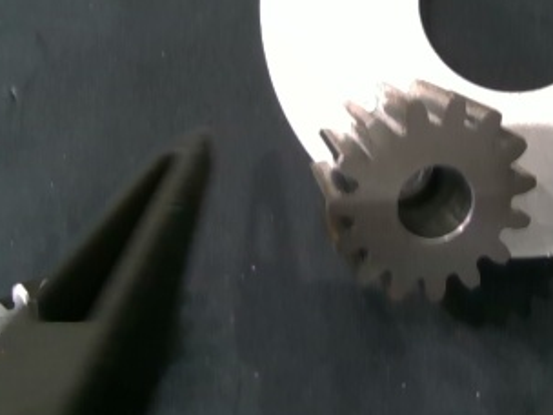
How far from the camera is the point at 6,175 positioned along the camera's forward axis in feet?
0.625

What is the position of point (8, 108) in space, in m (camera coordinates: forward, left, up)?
(0.189, 0.079, 0.030)

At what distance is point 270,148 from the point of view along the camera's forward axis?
0.172 metres

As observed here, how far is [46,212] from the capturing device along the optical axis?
18.8 cm

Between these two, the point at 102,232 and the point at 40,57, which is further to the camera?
the point at 40,57

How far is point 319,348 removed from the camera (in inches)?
6.81

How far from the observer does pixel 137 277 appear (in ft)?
0.298

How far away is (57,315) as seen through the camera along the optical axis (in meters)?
0.087

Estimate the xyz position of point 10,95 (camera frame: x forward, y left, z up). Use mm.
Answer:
(189, 79, 34)

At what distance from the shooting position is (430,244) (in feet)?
0.388

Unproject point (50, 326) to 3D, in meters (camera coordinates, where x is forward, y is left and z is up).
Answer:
(0.084, 0.029, -0.015)

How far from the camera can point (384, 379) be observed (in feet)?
0.556

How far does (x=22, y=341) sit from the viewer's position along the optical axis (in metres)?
0.082

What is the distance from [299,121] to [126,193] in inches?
2.71

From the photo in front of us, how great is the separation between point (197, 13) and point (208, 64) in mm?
15

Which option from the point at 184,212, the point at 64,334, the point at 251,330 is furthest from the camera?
the point at 251,330

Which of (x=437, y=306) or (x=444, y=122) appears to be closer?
(x=444, y=122)

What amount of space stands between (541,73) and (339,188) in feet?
0.242

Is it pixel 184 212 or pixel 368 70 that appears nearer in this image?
pixel 184 212

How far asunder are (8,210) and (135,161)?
43 mm

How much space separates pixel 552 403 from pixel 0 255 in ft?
0.550

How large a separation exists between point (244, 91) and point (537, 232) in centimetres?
9.1

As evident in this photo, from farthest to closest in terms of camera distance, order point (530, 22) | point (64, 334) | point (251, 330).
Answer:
point (251, 330) → point (530, 22) → point (64, 334)
